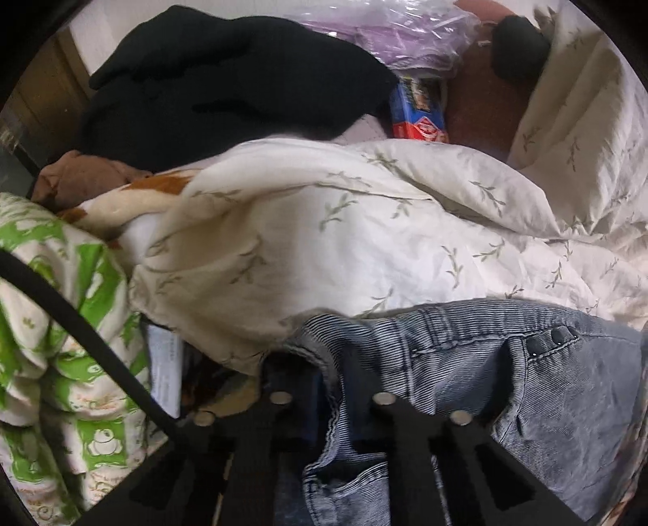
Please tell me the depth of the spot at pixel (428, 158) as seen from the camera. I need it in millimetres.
I'd say 130 millimetres.

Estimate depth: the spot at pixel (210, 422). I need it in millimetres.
64 millimetres from the camera.

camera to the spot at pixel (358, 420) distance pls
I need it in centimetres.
Roughly 7.2 centimetres from the viewpoint.

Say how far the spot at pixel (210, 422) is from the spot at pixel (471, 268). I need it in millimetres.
146 millimetres

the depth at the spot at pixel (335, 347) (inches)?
Roughly 4.3 inches from the viewpoint.

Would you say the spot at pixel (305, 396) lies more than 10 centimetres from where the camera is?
No.

